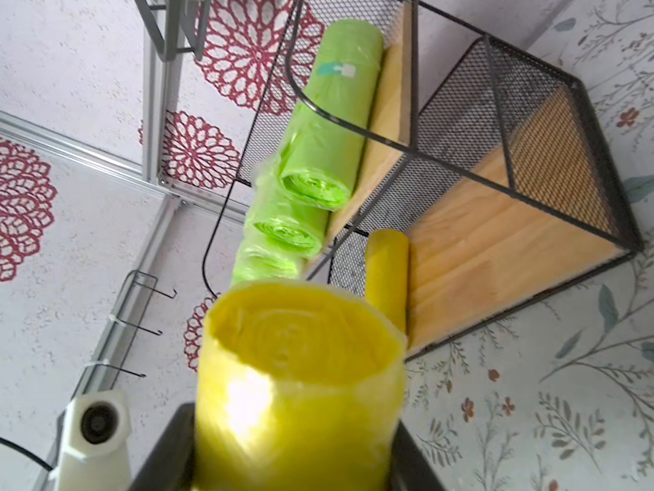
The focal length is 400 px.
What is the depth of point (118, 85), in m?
0.682
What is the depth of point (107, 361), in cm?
68.5
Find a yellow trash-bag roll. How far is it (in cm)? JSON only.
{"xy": [302, 352], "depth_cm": 7.0}
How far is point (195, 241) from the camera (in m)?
0.839
